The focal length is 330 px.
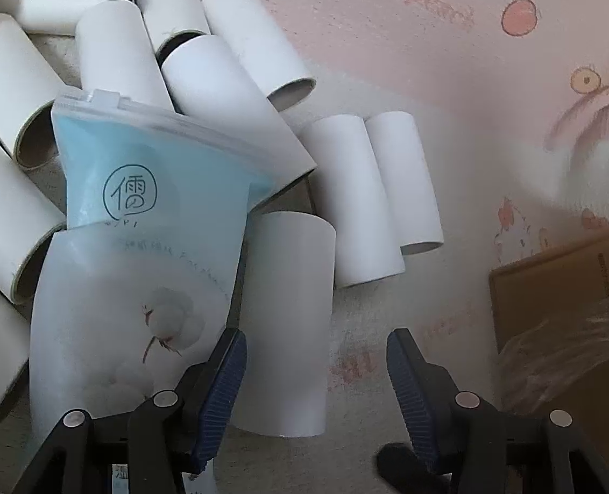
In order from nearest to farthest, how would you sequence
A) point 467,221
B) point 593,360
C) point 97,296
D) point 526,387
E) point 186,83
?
point 97,296
point 186,83
point 593,360
point 526,387
point 467,221

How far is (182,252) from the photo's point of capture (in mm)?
106

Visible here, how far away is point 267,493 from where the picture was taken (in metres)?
0.139

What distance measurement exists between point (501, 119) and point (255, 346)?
467 mm

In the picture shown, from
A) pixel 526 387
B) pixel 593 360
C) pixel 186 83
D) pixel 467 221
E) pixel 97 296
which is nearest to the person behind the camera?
pixel 97 296

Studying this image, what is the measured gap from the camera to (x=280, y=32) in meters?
0.185

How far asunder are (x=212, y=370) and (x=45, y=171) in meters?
0.135

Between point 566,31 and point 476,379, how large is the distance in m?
0.497

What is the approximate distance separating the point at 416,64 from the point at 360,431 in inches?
13.95

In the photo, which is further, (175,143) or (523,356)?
(523,356)

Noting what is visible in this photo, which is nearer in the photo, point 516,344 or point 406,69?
point 516,344

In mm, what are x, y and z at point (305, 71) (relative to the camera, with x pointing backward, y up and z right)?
(-184, 108, -1)

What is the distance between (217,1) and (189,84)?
0.083 metres

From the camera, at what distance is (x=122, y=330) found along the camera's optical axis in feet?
0.300

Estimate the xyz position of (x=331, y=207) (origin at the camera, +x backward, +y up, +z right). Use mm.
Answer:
(-185, 22, 15)

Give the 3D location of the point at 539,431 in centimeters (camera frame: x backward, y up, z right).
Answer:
(-5.8, -4.7, 5.9)

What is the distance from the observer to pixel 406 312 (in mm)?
225

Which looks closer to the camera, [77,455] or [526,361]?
[77,455]

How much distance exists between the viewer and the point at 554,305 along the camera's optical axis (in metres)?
0.224

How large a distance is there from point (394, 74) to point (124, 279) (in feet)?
1.037

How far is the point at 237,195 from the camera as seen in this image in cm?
12.1

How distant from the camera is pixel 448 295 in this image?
0.255m

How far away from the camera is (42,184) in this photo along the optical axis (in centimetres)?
12.5
